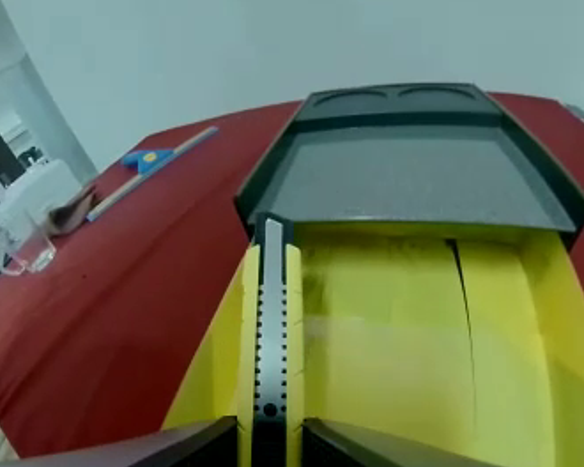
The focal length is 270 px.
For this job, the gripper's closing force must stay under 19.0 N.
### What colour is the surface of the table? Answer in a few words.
Dark red

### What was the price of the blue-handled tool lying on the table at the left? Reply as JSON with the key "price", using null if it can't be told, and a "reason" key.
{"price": null, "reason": "The photo can't show what it cost."}

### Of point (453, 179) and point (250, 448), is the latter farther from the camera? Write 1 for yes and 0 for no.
0

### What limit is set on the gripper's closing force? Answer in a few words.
Under 19.0 N

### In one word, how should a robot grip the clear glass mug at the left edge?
Gently

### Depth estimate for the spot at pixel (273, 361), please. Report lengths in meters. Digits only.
0.098

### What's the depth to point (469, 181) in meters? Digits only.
0.181

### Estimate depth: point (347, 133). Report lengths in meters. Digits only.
0.265

